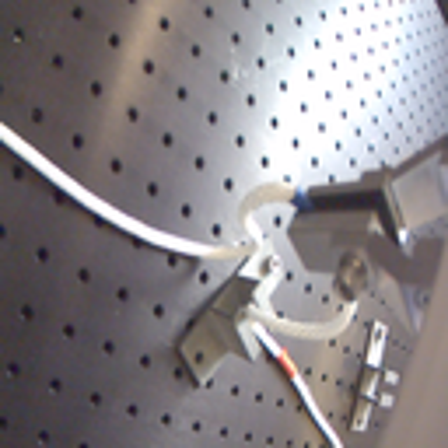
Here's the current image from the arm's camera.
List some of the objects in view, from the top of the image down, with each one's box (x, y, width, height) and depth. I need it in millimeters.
white cable: [0, 122, 294, 137]; 182 mm
metal angle bracket: [178, 238, 106, 147]; 233 mm
white cable: [252, 322, 91, 126]; 265 mm
metal angle bracket: [350, 322, 49, 108]; 351 mm

